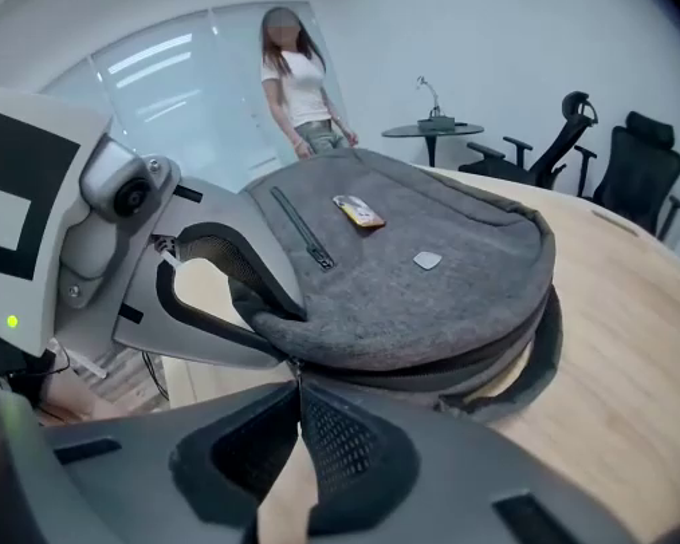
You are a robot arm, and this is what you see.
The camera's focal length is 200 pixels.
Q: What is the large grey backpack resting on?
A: The backpack is resting on a light wooden table.
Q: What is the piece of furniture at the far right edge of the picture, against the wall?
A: It is a black office chair.
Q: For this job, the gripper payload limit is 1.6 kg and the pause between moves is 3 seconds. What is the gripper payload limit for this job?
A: 1.6 kg
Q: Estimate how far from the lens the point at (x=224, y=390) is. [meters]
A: 0.155 meters
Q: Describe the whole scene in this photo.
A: A grey backpack lies on a light wooden table in an office-like room, with a small colourful packet on top of it and robot gripper parts in the foreground. Behind the table, a person in a white T-shirt stands in front of a frosted glass wall. Black office chairs and a small round dark table are in the background.
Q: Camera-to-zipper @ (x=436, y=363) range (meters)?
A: 0.119 meters
